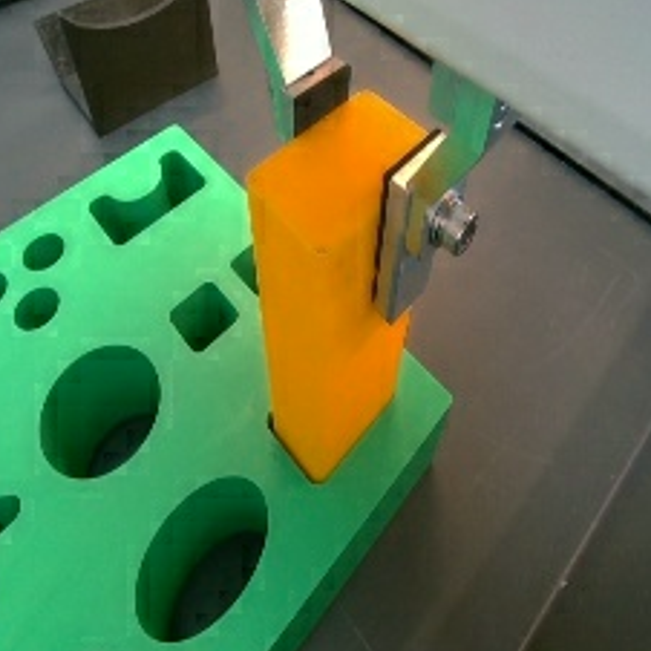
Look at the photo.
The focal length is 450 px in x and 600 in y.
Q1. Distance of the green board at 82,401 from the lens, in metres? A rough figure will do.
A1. 0.22 m

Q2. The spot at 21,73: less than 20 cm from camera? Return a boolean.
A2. False

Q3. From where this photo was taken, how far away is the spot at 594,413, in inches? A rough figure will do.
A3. 10 in

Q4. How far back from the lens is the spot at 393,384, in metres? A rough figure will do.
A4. 0.20 m

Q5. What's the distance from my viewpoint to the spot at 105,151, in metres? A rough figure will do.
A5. 0.37 m

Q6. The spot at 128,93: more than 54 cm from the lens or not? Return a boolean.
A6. False

